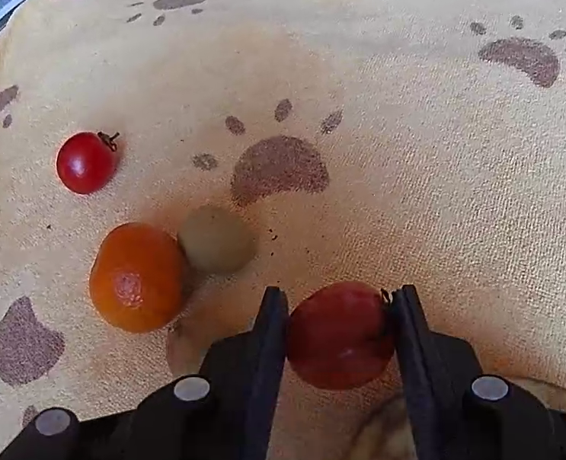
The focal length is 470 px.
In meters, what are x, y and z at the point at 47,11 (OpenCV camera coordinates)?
(-0.211, -0.180, 0.339)

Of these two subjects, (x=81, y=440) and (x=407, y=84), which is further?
(x=407, y=84)

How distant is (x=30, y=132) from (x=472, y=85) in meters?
0.260

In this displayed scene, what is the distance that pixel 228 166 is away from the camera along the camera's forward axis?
0.214m

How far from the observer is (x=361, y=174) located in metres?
0.198

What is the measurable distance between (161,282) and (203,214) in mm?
32

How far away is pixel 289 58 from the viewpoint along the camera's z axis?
0.246m

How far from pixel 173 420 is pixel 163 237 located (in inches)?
3.83

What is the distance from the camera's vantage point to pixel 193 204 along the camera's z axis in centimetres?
20.6

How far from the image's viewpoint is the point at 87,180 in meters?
0.207

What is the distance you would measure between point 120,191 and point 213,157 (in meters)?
0.049

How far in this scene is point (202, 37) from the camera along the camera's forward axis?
0.879 ft

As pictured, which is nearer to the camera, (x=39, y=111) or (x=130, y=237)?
(x=130, y=237)

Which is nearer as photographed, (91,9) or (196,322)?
(196,322)

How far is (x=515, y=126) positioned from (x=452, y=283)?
0.087m

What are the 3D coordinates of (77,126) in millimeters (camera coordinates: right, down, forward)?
(-122, -57, 251)

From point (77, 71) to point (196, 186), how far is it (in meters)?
0.147

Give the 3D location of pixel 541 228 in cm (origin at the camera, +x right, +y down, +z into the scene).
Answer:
(10.2, 0.1, 16.7)

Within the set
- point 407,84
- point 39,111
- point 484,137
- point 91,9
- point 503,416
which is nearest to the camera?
point 503,416

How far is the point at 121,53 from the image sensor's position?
0.907 ft

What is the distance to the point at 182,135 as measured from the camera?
23.1 centimetres

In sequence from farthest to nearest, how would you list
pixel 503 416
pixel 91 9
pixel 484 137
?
pixel 91 9 → pixel 484 137 → pixel 503 416

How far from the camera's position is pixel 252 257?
18.6 cm
